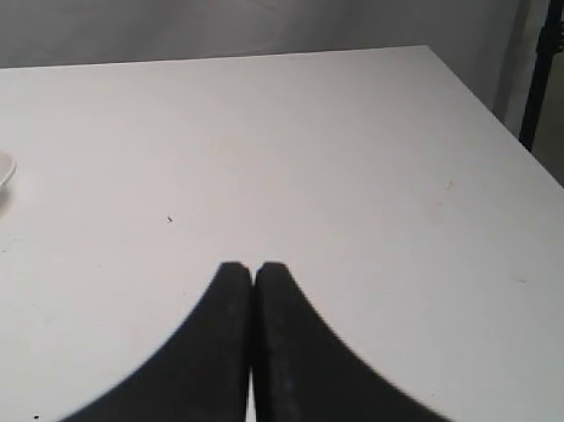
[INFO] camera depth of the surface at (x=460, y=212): 436 mm
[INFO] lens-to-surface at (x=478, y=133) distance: 525 mm
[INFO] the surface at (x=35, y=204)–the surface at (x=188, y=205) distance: 111 mm
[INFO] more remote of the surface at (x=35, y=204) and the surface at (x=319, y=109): the surface at (x=319, y=109)
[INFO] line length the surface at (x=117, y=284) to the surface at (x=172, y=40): 569 mm
